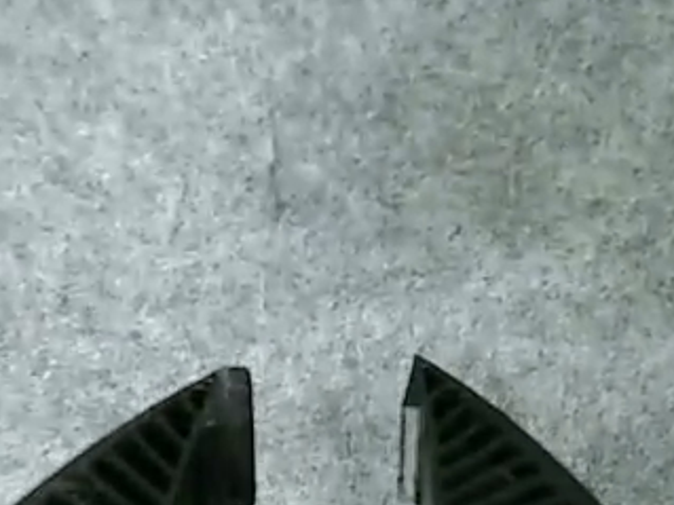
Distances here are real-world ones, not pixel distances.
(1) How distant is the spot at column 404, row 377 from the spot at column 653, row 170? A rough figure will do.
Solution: 5 centimeters.
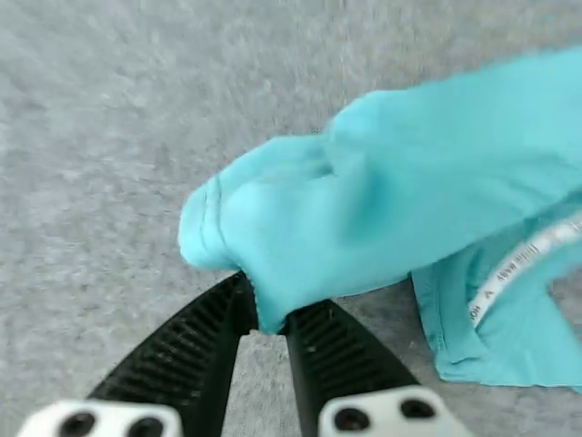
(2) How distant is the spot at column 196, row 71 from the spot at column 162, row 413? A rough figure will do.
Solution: 23 centimeters.
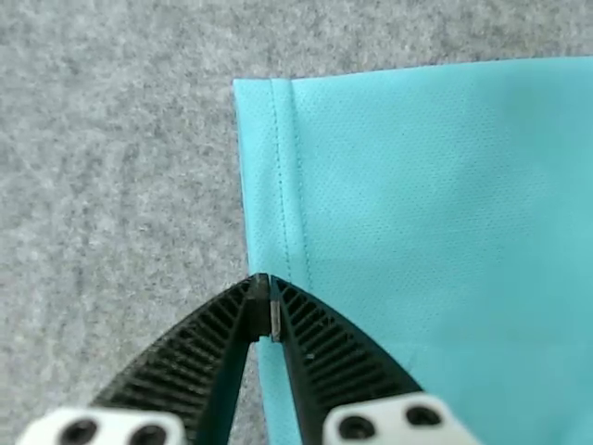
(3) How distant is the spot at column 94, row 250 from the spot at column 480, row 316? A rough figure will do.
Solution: 13 centimeters.
